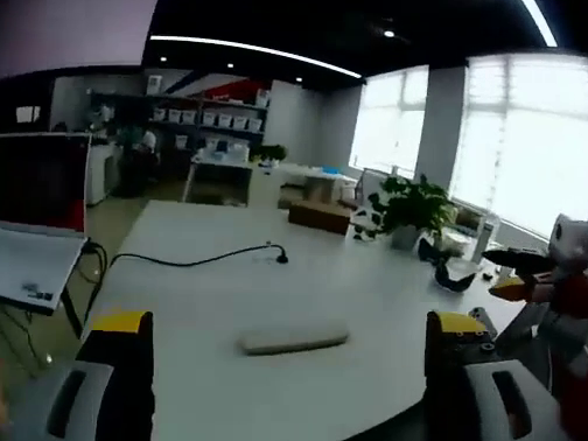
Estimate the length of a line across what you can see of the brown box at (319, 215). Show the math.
Physical size ≈ 29.3 cm
Endpoints: (289, 209), (349, 222)
Apparent size = sqrt((349 - 289)^2 + (222 - 209)^2) = 61 px
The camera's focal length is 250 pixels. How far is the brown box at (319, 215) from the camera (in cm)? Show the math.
Distance from the camera = focal length * physical size / apparent size = 250 * 29.3 / 61 = 120.1 cm
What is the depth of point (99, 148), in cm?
277.8
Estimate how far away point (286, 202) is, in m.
4.407
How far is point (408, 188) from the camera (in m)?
1.112
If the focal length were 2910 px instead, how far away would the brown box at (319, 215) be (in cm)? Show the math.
Distance from the camera = focal length * physical size / apparent size = 2910 * 29.3 / 61 = 1397.8 cm
